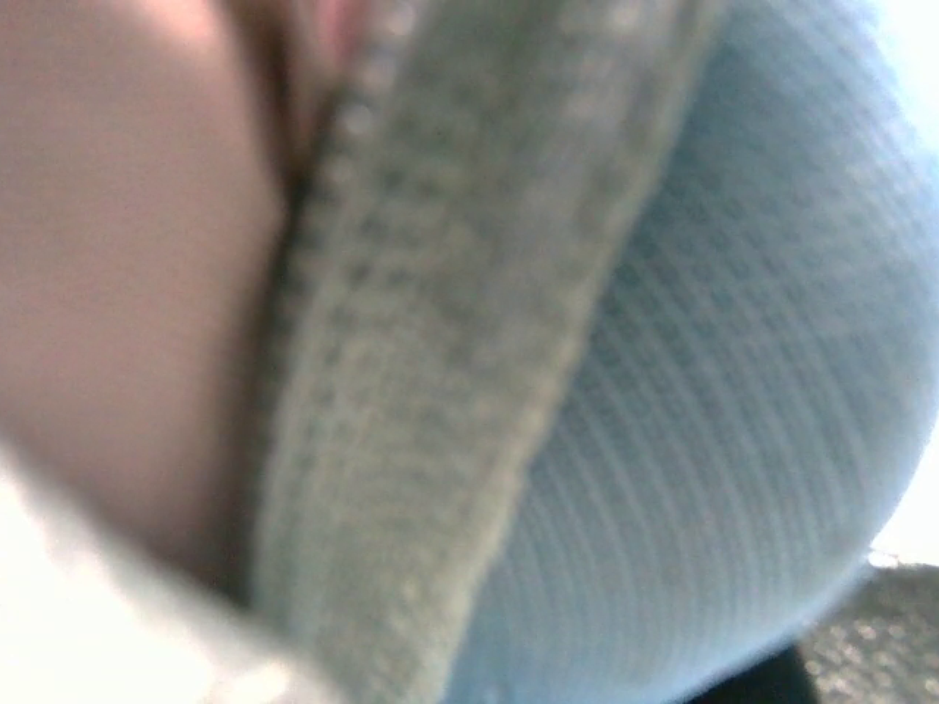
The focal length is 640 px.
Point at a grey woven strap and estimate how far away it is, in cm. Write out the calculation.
Location: (511, 118)
Endpoints: (289, 256), (573, 364)
Apparent span = √((573 − 289)² + (364 − 256)²) = 304 px
True span ≈ 3.0 cm
Depth = focal length × true span ÷ apparent span = 640 × 3.0 ÷ 304 = 6.3 cm
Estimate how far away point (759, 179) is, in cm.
6.1
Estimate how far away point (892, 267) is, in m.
0.06
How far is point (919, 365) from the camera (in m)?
0.07
